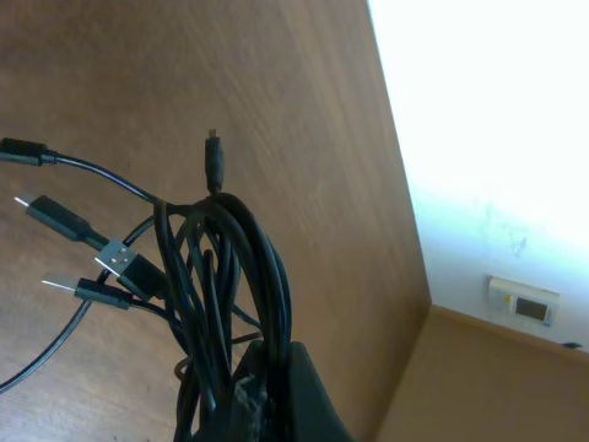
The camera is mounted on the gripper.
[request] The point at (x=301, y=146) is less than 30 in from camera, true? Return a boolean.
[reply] True
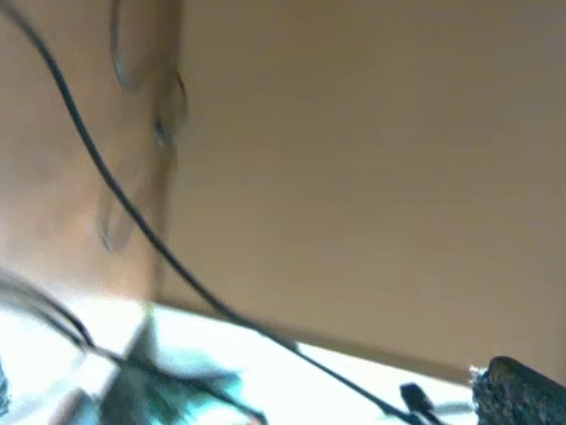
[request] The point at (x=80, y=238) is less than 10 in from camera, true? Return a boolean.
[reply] False
